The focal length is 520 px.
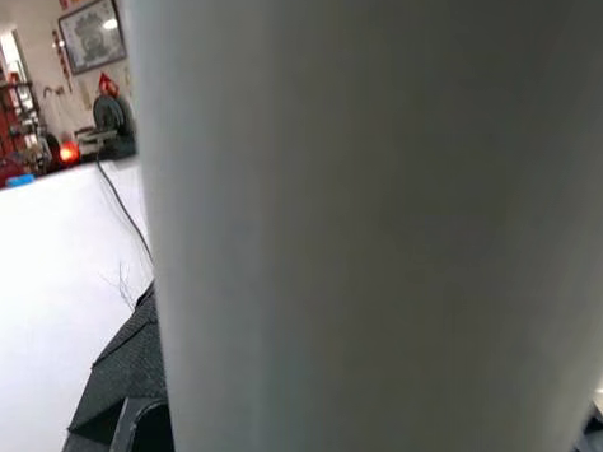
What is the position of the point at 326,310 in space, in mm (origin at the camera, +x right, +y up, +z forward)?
(3, -9, 55)

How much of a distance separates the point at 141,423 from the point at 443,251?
0.146 ft

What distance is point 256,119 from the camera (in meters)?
0.050

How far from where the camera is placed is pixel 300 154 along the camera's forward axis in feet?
0.164

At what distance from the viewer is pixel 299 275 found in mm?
54

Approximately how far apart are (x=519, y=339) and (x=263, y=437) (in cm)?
3.0

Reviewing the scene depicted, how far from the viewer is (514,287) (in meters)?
0.053

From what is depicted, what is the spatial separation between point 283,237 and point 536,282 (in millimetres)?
26

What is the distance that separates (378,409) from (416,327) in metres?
0.011

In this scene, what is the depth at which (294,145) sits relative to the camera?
0.050 metres

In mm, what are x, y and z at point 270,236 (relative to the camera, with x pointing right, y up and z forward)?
(-3, -1, 53)

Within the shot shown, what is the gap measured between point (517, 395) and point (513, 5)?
3.9cm

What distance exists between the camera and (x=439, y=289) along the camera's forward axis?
5.3 centimetres

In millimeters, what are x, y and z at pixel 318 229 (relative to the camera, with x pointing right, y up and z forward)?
(2, 0, 52)

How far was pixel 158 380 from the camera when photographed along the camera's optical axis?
0.234ft

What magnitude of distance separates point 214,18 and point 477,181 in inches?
1.17

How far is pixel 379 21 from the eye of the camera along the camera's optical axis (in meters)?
0.045

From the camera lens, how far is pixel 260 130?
0.050 meters
